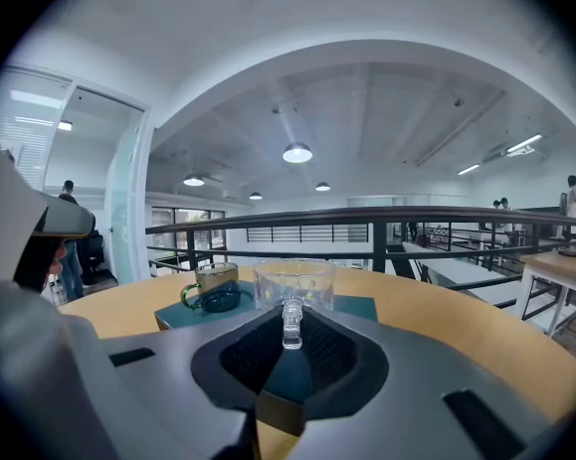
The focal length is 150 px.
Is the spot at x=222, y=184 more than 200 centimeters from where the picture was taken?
Yes.
